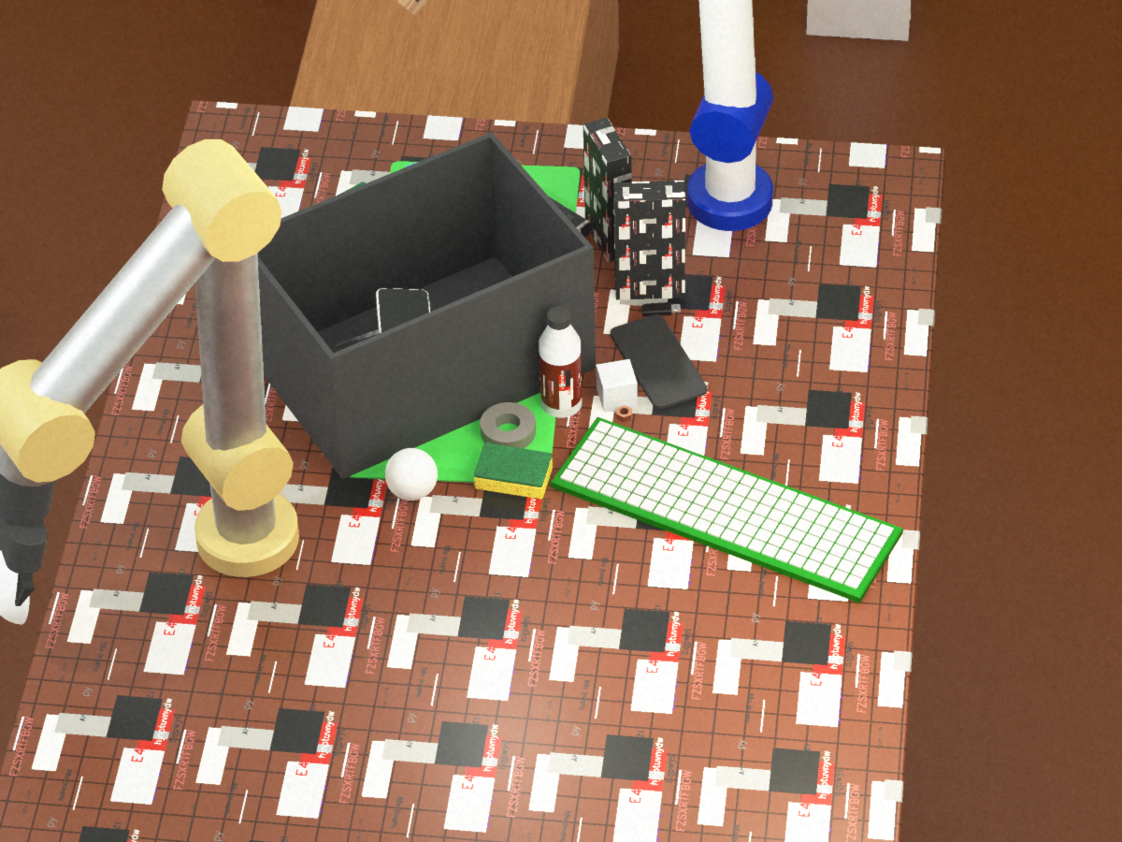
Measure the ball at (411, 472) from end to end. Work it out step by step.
Real size ≈ 6.5 cm
Opposite edges: (411, 448), (411, 500)
Size in the image = 500 − 448 = 52 px
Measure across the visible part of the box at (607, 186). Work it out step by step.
Real size ≈ 20.2 cm
Opposite edges: (606, 118), (609, 261)
Size in the image = √((609 − 606)² + (261 − 118)²) = 143 px
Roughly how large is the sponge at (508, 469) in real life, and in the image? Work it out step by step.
Real size ≈ 9.4 cm
Opposite edges: (477, 465), (549, 476)
Size in the image = √((549 − 477)² + (476 − 465)²) = 73 px
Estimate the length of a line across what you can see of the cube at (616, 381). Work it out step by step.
Real size ≈ 5.7 cm
Opposite edges: (613, 362), (620, 406)
Size in the image = √((620 − 613)² + (406 − 362)²) = 45 px
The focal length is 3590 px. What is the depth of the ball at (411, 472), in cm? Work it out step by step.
Depth = focal length × real size / size in the image = 3590 × 6.5 / 52 = 448.8 cm
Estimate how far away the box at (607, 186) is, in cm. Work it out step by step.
Depth = focal length × real size / size in the image = 3590 × 20.2 / 143 = 507.1 cm
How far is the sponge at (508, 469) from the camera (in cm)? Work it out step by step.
Depth = focal length × real size / size in the image = 3590 × 9.4 / 73 = 462.3 cm
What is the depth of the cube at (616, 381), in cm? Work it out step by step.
Depth = focal length × real size / size in the image = 3590 × 5.7 / 45 = 454.7 cm
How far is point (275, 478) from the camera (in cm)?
441.6
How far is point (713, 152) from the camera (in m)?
4.834
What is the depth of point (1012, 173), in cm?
634.5
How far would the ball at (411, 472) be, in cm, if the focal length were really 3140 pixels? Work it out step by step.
Depth = focal length × real size / size in the image = 3140 × 6.5 / 52 = 392.5 cm
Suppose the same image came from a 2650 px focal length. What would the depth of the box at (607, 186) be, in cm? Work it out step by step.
Depth = focal length × real size / size in the image = 2650 × 20.2 / 143 = 374.3 cm
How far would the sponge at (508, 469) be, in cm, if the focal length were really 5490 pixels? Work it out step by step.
Depth = focal length × real size / size in the image = 5490 × 9.4 / 73 = 706.9 cm
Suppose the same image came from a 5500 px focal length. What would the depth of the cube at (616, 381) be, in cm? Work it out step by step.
Depth = focal length × real size / size in the image = 5500 × 5.7 / 45 = 696.7 cm
